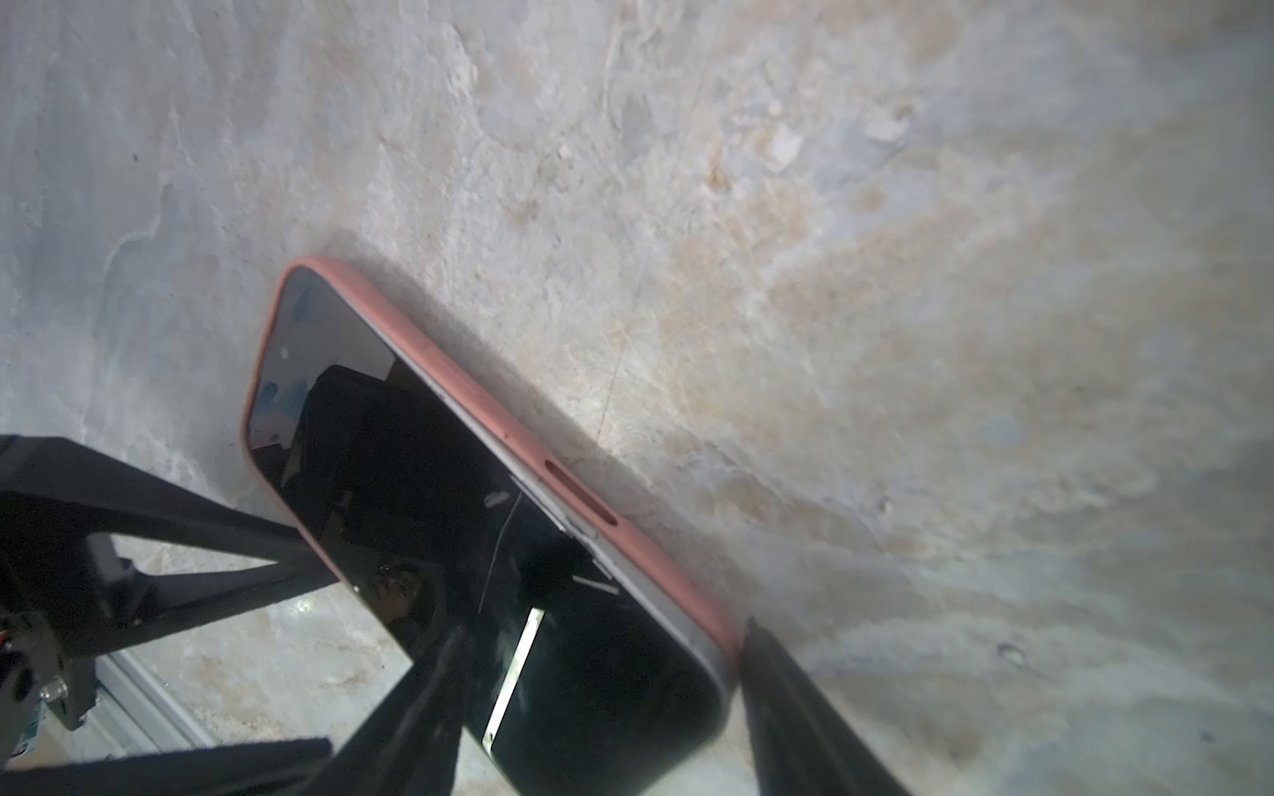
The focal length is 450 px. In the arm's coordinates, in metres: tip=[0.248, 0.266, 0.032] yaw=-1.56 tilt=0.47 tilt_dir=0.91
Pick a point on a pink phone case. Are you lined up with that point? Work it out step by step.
Pink phone case: pixel (342, 277)
Where the gripper would land: (604, 642)
Offset right in the image ≈ -0.074 m
Offset up in the image ≈ 0.076 m
Image right, in the arm's axes = (cos(yaw), sin(yaw)) = (cos(-1.56), sin(-1.56)) = (0.011, -1.000)
Image up, in the arm's axes = (-sin(yaw), cos(yaw)) = (1.000, 0.011)
Move = offset right · image right + offset up · image up = -0.074 · (0.011, -1.000) + 0.076 · (1.000, 0.011) = (0.075, 0.075) m
Target = tip + move = (0.248, 0.266) + (0.075, 0.075) = (0.323, 0.341) m
Distance to move = √(0.075² + 0.075²) = 0.106 m
Lined up (within 0.02 m)? 0.106 ≥ 0.02, so no
